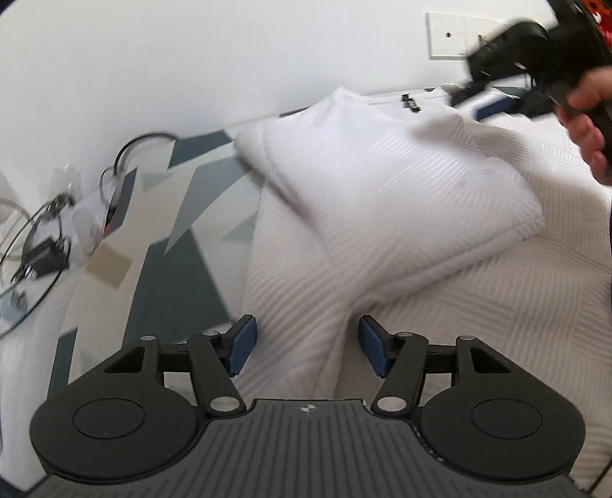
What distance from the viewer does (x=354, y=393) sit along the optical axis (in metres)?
0.136

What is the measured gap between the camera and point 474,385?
61 millimetres

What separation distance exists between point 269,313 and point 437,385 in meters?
0.103

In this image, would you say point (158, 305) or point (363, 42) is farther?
point (363, 42)

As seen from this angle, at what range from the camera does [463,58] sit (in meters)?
0.387

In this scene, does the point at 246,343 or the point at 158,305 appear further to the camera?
the point at 158,305

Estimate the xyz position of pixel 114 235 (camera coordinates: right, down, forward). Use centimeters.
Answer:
(-23.7, -2.2, 29.4)

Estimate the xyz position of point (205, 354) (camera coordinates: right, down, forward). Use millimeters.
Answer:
(-33, 33, 85)

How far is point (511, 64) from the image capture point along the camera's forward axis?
6.01 inches

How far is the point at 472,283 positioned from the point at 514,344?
0.172 feet

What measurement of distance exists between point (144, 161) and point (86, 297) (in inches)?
10.22

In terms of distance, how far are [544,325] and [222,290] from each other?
234 mm

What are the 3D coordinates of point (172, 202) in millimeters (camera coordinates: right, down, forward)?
(-161, -61, 312)

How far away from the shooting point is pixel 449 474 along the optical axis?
36 millimetres

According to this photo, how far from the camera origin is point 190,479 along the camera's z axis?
36 mm

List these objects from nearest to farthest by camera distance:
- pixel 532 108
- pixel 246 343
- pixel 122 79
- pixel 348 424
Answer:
pixel 348 424 → pixel 246 343 → pixel 532 108 → pixel 122 79

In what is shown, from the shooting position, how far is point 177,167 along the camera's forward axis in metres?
0.367

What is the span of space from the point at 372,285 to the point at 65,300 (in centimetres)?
30.1

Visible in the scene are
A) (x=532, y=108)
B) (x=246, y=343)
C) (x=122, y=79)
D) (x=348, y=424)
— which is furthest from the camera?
(x=122, y=79)

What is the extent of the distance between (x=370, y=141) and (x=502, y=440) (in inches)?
11.97

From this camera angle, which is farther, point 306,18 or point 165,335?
point 306,18

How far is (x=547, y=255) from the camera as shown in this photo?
6.62 inches

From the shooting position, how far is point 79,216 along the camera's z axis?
0.337 metres
